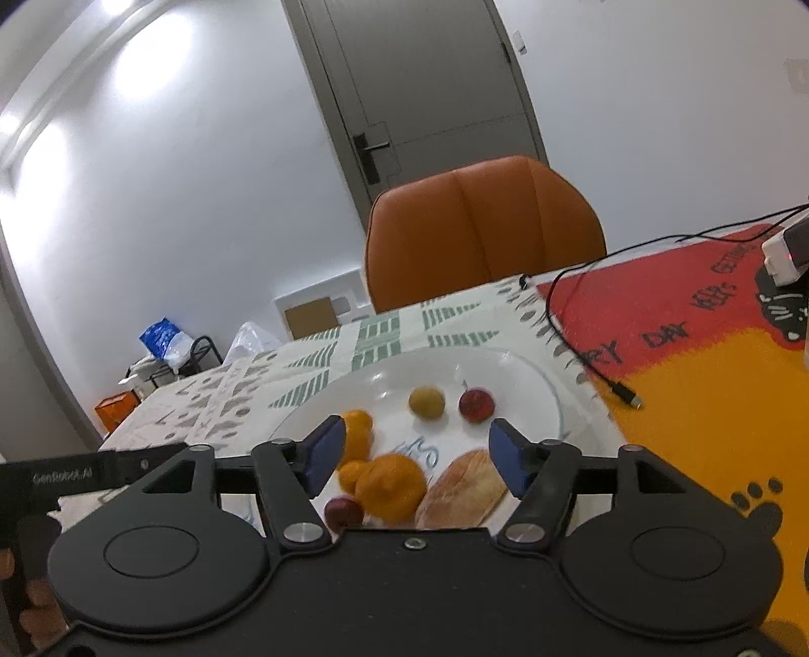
Query: From where this photo was taken, how far away is the white plate at pixel (380,388)?
Result: 30.8 centimeters
Query: From where this photo was taken, how far away is the small brown-green round fruit at pixel (428,402)?
Result: 27.6 centimeters
Query: From where this photo was taken, how far away is the red fruit at pixel (476,405)?
Result: 25.3 centimeters
Query: Would a ruler show the small brown-green round fruit at pixel (428,402) as wider than 1 centimeter? True or false?
Result: true
